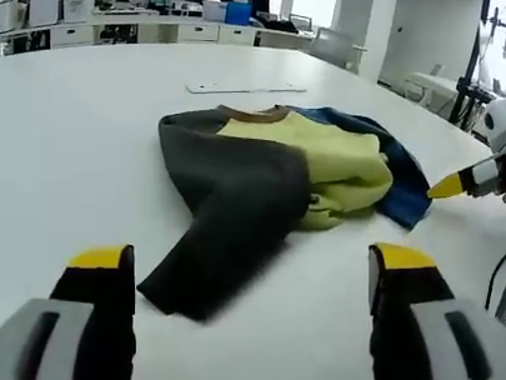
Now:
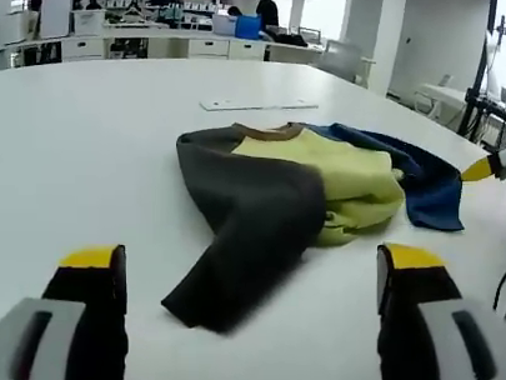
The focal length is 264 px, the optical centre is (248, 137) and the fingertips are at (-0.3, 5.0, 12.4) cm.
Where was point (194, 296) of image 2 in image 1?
[171, 282]
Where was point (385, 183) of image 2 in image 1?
[373, 165]
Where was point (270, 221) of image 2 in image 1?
[253, 204]
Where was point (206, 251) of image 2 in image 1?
[185, 235]
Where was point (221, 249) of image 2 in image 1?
[200, 233]
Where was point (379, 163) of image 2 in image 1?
[366, 145]
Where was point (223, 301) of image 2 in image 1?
[204, 286]
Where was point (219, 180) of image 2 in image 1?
[201, 163]
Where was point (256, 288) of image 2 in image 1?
[238, 273]
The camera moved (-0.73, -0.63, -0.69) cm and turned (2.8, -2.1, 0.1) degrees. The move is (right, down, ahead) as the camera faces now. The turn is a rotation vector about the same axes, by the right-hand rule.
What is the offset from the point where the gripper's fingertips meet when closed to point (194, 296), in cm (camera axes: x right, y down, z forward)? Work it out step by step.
Match in image 1: (171, 282)
Lens distortion: too large to triangulate
Depth ≈ 15.0 cm
Right of the camera ≈ -3.6 cm
Down from the camera ≈ 10.6 cm
From the fingertips = (right, down, depth) - fingertips = (-3.6, 10.6, 15.0) - (-0.3, 5.0, 12.4) = (-3.3, 5.6, 2.6) cm
Between the fingers? no
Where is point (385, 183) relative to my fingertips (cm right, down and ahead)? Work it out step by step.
Match in image 1: (373, 165)
Lens distortion: too large to triangulate
Depth ≈ 24.6 cm
Right of the camera ≈ 14.3 cm
Down from the camera ≈ 4.8 cm
From the fingertips = (right, down, depth) - fingertips = (14.3, 4.8, 24.6) - (-0.3, 5.0, 12.4) = (14.6, -0.2, 12.2) cm
Between the fingers? no
